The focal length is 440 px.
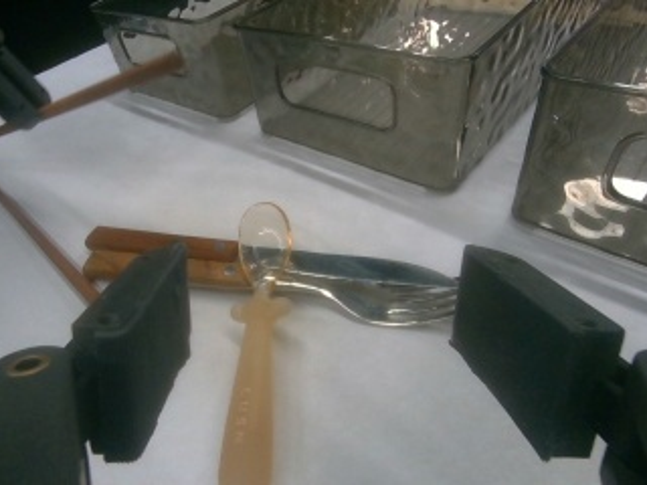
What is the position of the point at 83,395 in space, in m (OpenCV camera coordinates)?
(-0.037, 0.023, 0.064)

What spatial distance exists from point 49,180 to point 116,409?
0.31 m

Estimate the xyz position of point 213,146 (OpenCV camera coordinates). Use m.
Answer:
(-0.081, -0.071, 0.317)

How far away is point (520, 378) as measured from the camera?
8.0 centimetres

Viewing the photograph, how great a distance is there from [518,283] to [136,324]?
0.07m

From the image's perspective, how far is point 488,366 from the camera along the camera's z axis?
89 mm

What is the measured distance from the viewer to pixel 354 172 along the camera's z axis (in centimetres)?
27.5

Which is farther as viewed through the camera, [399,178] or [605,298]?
[399,178]

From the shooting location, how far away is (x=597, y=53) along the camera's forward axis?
23.1 cm

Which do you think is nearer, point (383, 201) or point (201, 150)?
point (383, 201)

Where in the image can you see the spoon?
(253,372)

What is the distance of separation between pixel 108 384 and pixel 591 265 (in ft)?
0.69

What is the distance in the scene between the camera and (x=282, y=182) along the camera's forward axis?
0.907 ft

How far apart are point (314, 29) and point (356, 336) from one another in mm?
244

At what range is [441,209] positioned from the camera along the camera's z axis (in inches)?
9.60

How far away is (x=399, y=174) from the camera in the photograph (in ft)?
0.85

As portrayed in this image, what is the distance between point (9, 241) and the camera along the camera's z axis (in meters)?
0.26

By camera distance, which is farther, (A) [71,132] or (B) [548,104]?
(A) [71,132]
